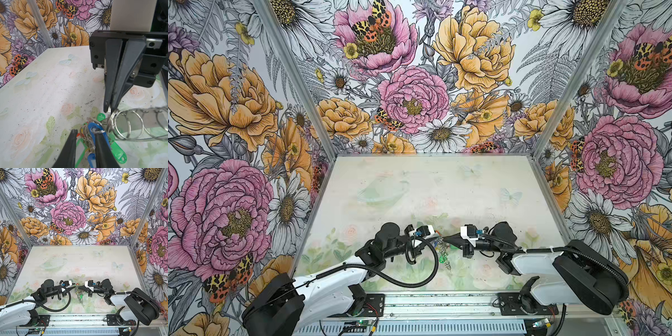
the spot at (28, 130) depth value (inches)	11.5
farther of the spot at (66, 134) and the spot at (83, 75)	spot at (83, 75)
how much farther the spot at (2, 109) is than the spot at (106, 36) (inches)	10.4
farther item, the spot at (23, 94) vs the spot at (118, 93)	spot at (23, 94)
